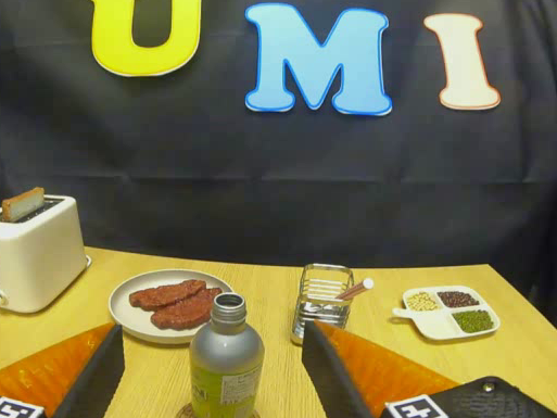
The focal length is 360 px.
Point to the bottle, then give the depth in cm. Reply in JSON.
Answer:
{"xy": [226, 366], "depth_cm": 23.6}

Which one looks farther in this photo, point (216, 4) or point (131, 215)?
point (131, 215)

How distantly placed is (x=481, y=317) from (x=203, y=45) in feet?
2.672

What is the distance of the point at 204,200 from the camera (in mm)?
801

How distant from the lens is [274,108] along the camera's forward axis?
73.8 centimetres

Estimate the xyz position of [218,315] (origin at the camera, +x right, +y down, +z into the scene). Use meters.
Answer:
(-0.040, 0.088, 0.242)

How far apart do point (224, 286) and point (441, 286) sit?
39.4cm

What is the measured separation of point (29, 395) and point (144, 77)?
0.808 metres

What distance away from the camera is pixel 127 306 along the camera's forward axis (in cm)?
49.5

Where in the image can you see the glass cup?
(323, 302)

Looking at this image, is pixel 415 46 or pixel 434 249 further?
pixel 434 249

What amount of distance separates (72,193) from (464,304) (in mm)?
922

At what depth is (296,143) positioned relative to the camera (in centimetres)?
75.3

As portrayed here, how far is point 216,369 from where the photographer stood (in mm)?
237

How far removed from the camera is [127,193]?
2.652ft

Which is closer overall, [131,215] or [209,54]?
[209,54]

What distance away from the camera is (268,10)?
2.217 feet

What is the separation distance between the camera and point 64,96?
735 mm

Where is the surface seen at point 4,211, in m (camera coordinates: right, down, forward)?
(-0.437, 0.011, 0.451)
